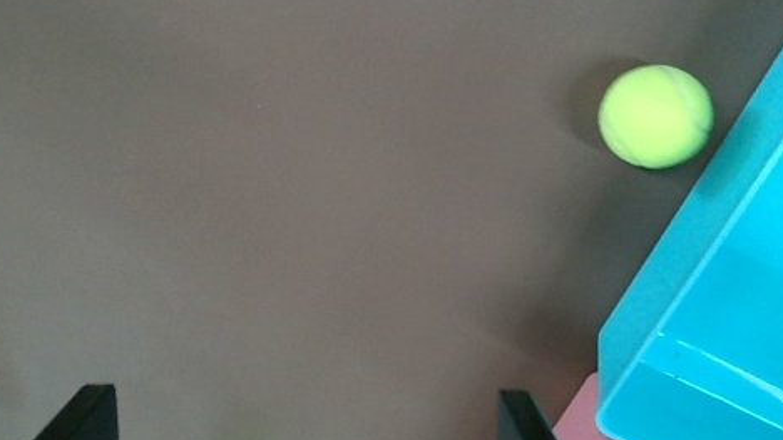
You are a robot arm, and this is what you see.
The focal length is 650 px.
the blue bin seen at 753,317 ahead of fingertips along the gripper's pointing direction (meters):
0.300
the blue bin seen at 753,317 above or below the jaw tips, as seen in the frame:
above
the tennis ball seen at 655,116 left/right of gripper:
right
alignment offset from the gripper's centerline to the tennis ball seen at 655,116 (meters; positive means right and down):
0.204, -0.064
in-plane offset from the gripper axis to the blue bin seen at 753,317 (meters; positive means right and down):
0.308, 0.086
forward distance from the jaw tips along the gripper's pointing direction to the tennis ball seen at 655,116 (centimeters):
25.5
